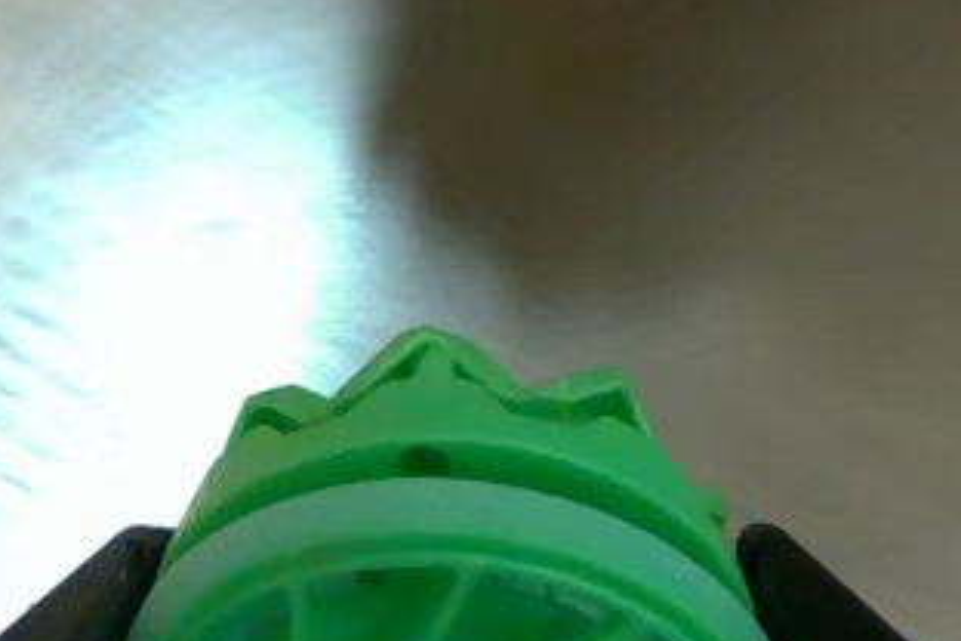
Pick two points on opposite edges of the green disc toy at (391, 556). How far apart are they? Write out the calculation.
Actual size ≈ 4.3 cm
Endpoints: (164, 556), (731, 556)
Apparent size = 731 - 164 = 567 px
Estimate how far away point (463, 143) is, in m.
0.151
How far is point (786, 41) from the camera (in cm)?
14.5
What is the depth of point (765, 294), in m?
0.158
